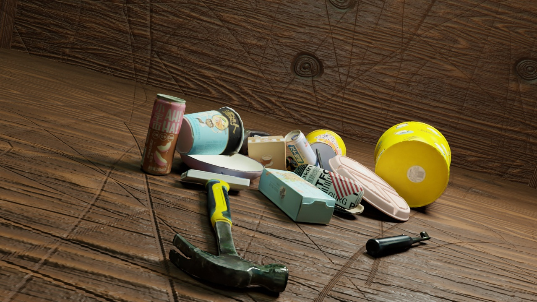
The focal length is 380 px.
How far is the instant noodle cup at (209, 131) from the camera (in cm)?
79.6
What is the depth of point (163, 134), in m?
0.703
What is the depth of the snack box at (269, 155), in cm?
98.3
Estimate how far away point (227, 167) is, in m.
0.837
